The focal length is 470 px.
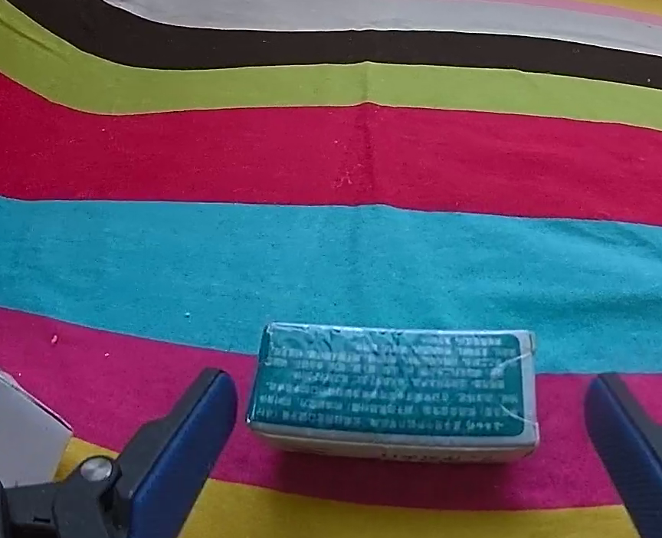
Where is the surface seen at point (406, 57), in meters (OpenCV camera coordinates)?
(0.039, -0.118, 0.243)

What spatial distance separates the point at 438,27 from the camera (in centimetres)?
26.2

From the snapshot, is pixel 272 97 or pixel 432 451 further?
pixel 272 97

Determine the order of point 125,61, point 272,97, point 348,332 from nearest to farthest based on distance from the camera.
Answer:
1. point 348,332
2. point 272,97
3. point 125,61

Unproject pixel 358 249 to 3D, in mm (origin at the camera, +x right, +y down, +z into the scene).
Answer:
(10, -7, 169)

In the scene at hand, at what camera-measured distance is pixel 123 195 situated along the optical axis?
0.208m

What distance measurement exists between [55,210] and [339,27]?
20.3 centimetres

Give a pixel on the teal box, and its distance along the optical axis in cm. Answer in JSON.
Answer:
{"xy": [398, 397], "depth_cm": 10.7}

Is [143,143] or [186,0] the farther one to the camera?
[186,0]

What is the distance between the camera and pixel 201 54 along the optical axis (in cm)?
27.4

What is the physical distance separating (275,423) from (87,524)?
0.179 feet

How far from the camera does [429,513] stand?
11.4 cm

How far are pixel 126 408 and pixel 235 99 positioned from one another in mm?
167

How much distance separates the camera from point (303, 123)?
0.218 metres

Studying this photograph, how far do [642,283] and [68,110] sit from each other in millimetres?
313

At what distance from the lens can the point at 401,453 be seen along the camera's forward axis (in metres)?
0.107

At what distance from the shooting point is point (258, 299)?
0.164m

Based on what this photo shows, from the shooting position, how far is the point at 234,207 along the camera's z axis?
192 millimetres
